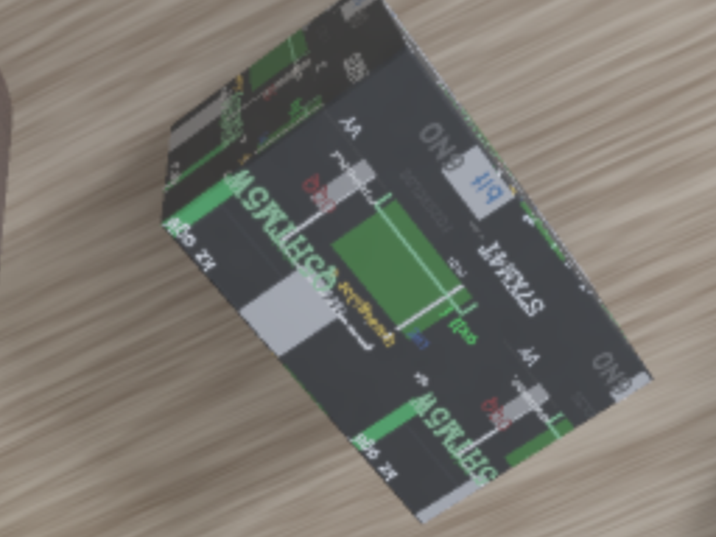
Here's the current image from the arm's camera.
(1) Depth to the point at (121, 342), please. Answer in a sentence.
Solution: From the look of it, the point at (121, 342) is 35.6 cm from the camera.
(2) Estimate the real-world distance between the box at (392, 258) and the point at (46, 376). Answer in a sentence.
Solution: Going straight from the box at (392, 258) to the point at (46, 376) covers 13.7 cm.
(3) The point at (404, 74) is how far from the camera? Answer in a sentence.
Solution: The distance between the camera and the point at (404, 74) comes out to 25.5 cm.
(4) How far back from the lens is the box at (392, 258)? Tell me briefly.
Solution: The box at (392, 258) sits 27.4 cm from the camera.
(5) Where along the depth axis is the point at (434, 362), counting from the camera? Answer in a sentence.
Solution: The camera sees the point at (434, 362) at a depth of 28.6 cm.
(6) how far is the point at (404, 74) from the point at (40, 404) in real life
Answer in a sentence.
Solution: From the point at (40, 404) to the point at (404, 74) it is 17.2 cm.
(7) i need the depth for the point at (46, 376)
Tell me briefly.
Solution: The point at (46, 376) is at a depth of 35.8 cm.
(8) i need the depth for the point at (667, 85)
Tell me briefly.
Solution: The scene depth at the point at (667, 85) is 34.0 cm.
